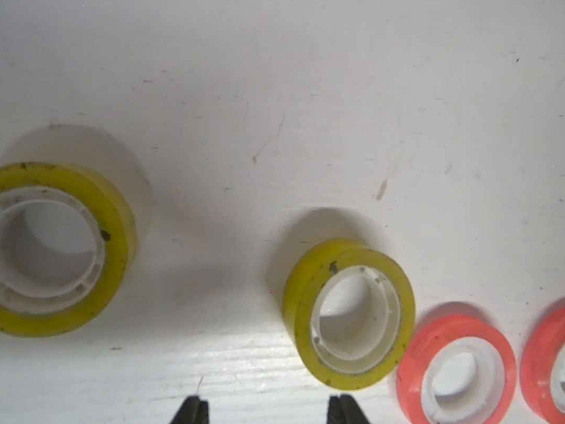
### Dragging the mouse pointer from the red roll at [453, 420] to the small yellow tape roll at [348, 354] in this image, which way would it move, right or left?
Left.

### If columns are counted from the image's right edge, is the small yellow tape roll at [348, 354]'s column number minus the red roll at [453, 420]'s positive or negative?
Positive.

